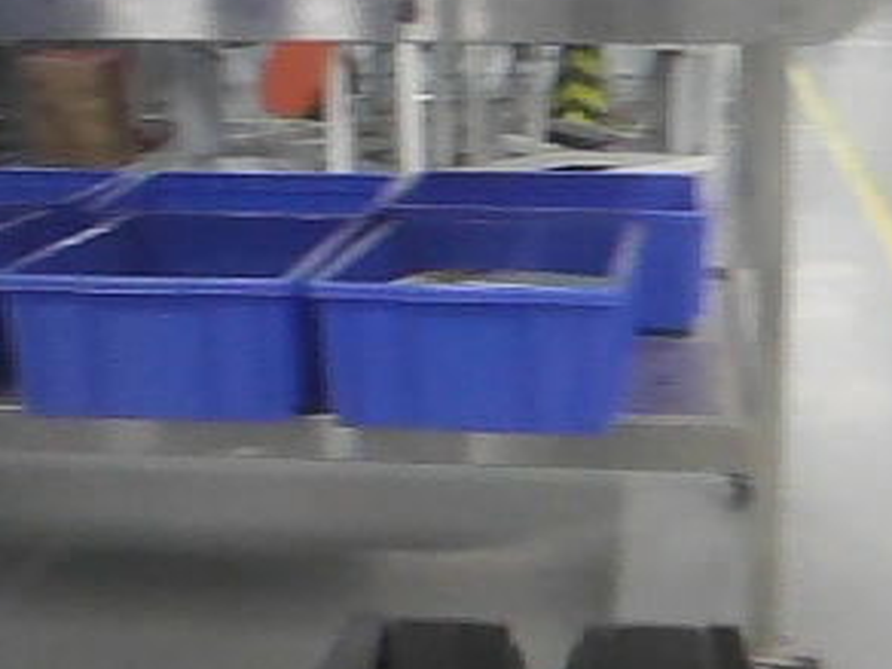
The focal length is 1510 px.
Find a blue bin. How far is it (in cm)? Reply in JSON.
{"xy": [462, 319], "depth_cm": 162.2}
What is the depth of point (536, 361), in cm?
166.1
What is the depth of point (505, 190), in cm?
223.0
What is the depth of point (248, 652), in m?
2.12
